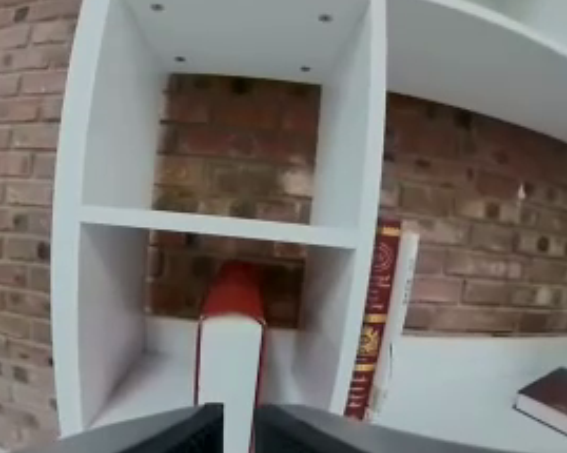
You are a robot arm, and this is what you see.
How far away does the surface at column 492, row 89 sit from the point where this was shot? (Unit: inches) roughly 18 inches
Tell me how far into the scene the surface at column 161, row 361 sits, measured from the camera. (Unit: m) roughly 0.46 meters
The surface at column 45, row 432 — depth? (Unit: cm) roughly 54 centimeters
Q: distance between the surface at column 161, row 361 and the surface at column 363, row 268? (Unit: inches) roughly 14 inches
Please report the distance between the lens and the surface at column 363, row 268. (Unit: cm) roughly 28 centimeters
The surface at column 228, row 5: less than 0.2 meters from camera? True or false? false
